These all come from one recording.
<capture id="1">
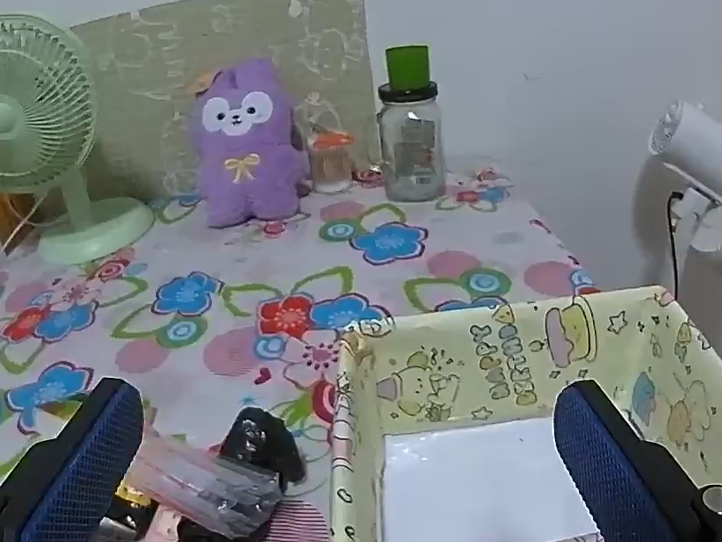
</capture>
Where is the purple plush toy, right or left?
left
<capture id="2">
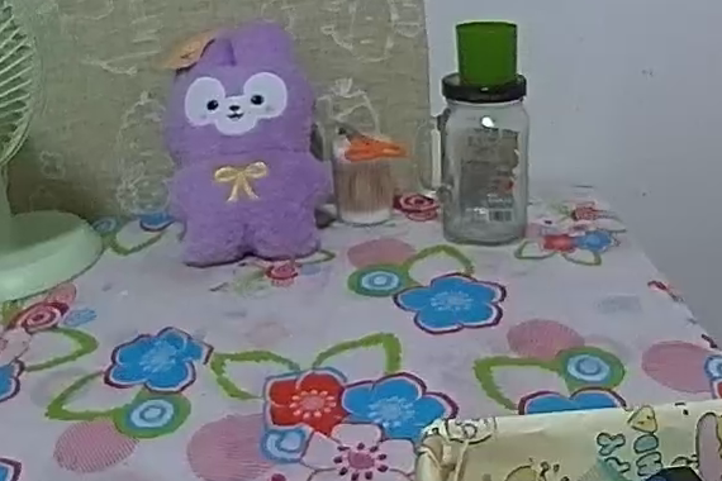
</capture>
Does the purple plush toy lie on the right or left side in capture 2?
left
